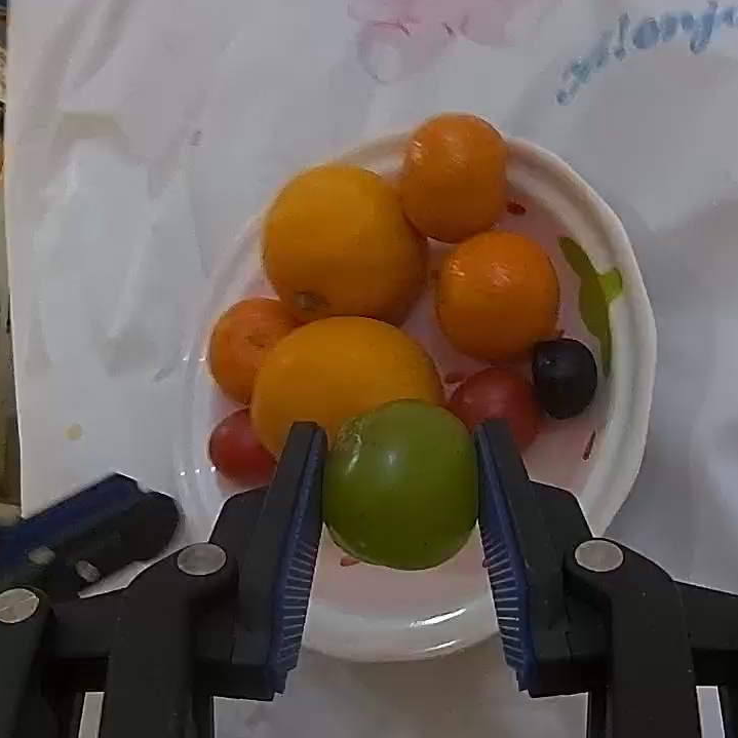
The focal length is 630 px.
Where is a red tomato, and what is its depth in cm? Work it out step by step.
Location: (496, 391)
Endpoints: (458, 386), (541, 419)
Span in the image = sqrt((541 - 458)**2 + (419 - 386)**2) = 89 px
Real span ~ 2.8 cm
Distance from the camera = focal length * real span / span in the image = 630 * 2.8 / 89 = 19.8 cm
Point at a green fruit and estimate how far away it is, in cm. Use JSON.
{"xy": [399, 483], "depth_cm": 10.2}
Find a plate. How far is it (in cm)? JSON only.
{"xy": [371, 613], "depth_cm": 19.1}
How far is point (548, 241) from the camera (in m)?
0.210
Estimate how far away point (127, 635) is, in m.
0.060
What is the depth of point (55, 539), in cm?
15.2
